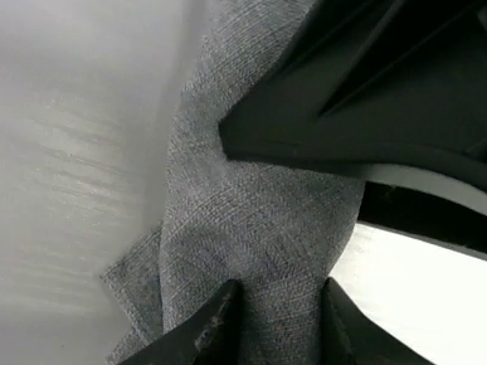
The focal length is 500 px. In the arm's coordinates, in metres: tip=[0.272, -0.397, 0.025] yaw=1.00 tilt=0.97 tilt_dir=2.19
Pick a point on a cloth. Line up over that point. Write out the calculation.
Cloth: pixel (268, 227)
Going straight down, the gripper lands at: (274, 287)
Gap right in the picture ≈ -0.007 m
Gap up in the picture ≈ 0.019 m
Picture right, in the arm's axes = (cos(yaw), sin(yaw)) = (cos(1.00), sin(1.00)) = (0.540, 0.841)
Picture up, in the arm's axes = (-sin(yaw), cos(yaw)) = (-0.841, 0.540)
Move = gap right · picture right + gap up · picture up = -0.007 · (0.540, 0.841) + 0.019 · (-0.841, 0.540) = (-0.020, 0.004) m
New position = tip + move = (0.272, -0.397) + (-0.020, 0.004) = (0.252, -0.393) m
Length of the move = √((-0.020)² + 0.004²) = 0.02040 m
Already lined up (within 0.02 m)? 0.02040 ≥ 0.02, so no
